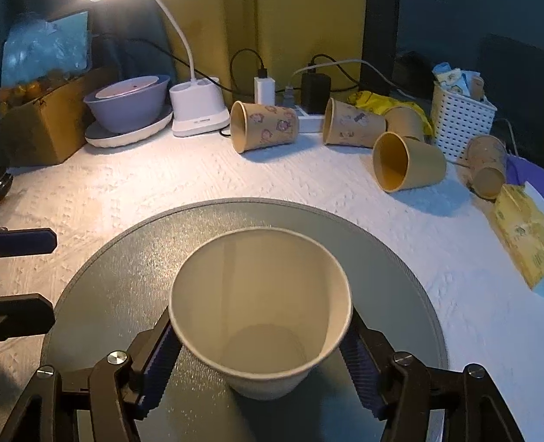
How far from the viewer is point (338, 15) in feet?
1.092

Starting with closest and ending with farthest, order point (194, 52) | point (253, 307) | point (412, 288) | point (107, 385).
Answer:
point (107, 385), point (253, 307), point (412, 288), point (194, 52)

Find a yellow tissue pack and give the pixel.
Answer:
(534, 228)

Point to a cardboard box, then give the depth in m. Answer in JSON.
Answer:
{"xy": [42, 123], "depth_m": 0.303}

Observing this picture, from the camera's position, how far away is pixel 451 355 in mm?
149

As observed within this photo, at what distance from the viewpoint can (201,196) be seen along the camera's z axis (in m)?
0.293

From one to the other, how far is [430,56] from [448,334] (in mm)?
539

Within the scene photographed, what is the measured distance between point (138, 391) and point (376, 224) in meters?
0.251

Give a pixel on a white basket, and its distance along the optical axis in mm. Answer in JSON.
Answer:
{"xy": [462, 117], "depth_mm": 319}

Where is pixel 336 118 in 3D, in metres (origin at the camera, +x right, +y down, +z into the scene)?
(0.091, -0.142, 0.346)

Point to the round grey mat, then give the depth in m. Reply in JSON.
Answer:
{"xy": [124, 271], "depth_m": 0.208}

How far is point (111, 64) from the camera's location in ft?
1.439

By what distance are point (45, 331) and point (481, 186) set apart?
45.3 cm

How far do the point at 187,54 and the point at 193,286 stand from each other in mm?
426

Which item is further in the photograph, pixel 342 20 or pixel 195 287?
pixel 342 20

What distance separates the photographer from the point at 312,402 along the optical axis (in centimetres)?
13.4

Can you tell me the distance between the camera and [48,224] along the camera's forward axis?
0.253 meters

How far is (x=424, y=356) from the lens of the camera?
5.91 inches

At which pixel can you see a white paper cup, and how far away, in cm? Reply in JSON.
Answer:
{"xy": [261, 311], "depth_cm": 14.9}

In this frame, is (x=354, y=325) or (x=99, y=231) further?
(x=99, y=231)

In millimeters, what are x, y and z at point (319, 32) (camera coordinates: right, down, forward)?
(83, -314, 361)

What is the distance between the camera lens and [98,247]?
0.231 m

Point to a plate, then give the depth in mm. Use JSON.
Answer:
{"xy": [126, 140], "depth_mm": 385}
